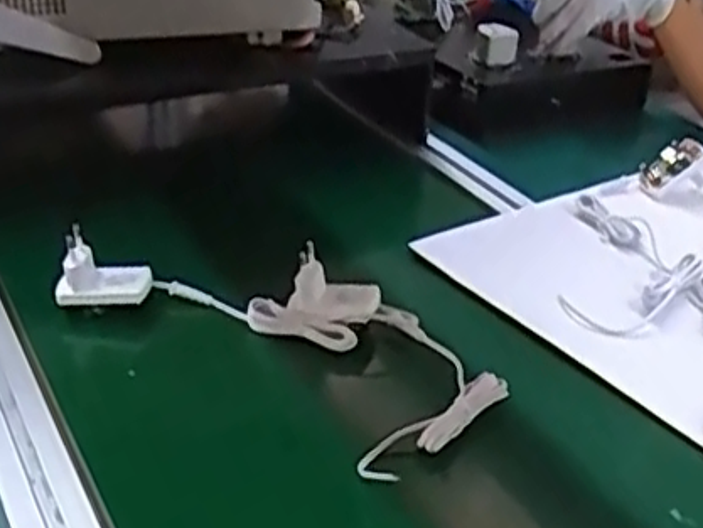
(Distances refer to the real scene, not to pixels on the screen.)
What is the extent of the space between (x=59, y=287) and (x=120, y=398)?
8.6cm

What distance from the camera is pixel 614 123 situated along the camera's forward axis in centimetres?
109.8

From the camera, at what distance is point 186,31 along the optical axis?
887 millimetres

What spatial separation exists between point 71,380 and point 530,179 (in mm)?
574

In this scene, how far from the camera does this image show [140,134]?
1434mm

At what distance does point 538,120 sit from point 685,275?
35.4 centimetres

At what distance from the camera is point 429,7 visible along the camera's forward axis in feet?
3.901

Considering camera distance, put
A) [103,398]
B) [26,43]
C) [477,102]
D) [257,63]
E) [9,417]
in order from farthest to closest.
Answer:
[477,102], [257,63], [26,43], [103,398], [9,417]

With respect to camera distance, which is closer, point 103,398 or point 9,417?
point 9,417

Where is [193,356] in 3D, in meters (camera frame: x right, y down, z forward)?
(-0.108, 0.063, 0.649)

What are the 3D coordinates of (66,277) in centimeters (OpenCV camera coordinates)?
(-19.4, 0.9, 65.5)

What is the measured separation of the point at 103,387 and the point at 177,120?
98.7 cm

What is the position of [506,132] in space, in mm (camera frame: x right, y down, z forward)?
(165, -139, 1013)

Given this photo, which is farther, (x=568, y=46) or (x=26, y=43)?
(x=568, y=46)

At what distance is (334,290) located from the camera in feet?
2.171

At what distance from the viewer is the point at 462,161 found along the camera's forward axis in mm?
1006

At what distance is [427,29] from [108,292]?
2.025 ft

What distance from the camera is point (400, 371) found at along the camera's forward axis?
2.183ft

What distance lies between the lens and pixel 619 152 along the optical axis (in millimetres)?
1086

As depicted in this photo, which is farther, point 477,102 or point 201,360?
point 477,102

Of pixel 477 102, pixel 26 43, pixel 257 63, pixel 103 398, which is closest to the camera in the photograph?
pixel 103 398

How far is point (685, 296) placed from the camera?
0.696 m

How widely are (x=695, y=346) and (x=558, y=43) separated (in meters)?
0.499
